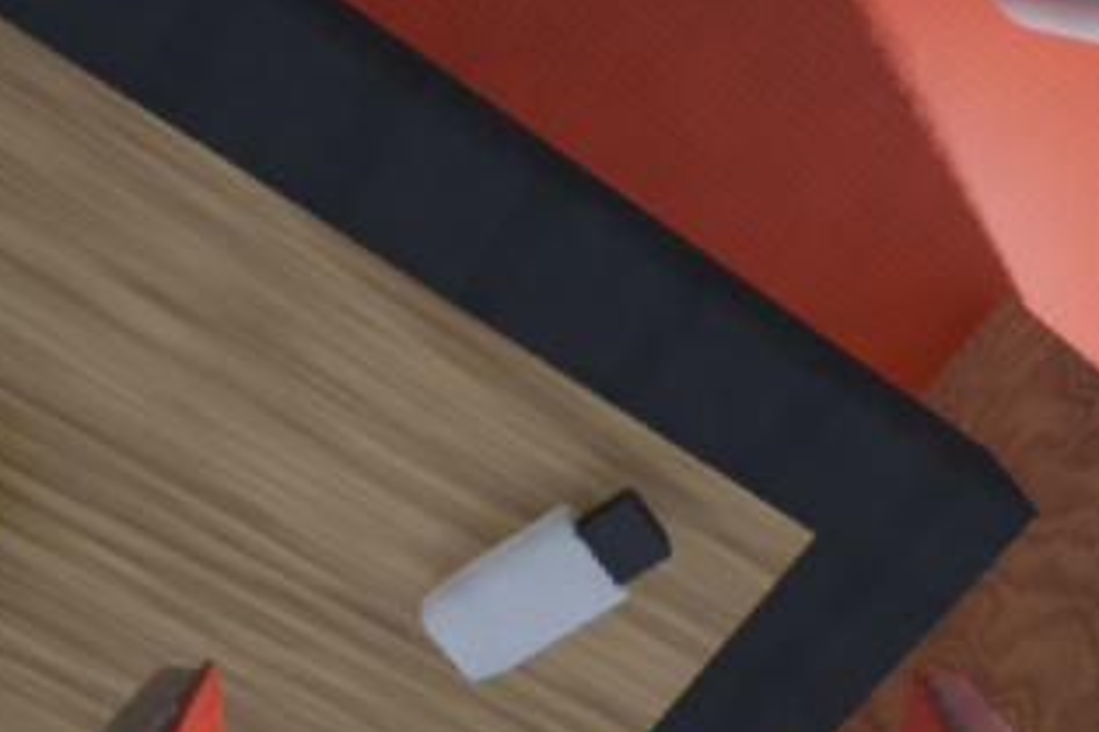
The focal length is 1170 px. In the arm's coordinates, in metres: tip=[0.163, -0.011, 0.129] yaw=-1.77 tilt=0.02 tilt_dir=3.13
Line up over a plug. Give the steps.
Plug: pixel (544, 583)
Going straight down, the gripper lands at: (565, 416)
Error right in the picture ≈ -0.003 m
Error up in the picture ≈ -0.024 m
Picture right, in the arm's axes = (cos(yaw), sin(yaw)) = (cos(-1.77), sin(-1.77)) = (-0.198, -0.980)
Picture up, in the arm's axes = (-sin(yaw), cos(yaw)) = (0.980, -0.198)
Move = error right * picture right + error up * picture up = -0.003 * (-0.198, -0.980) + (-0.024) * (0.980, -0.198) = (-0.023, 0.008) m
New position = tip + move = (0.163, -0.011) + (-0.023, 0.008) = (0.140, -0.003) m
Length of the move = sqrt((-0.023)^2 + 0.008^2) = 0.024 m
Already lined up (within 0.02 m)? 0.024 >= 0.02, so no
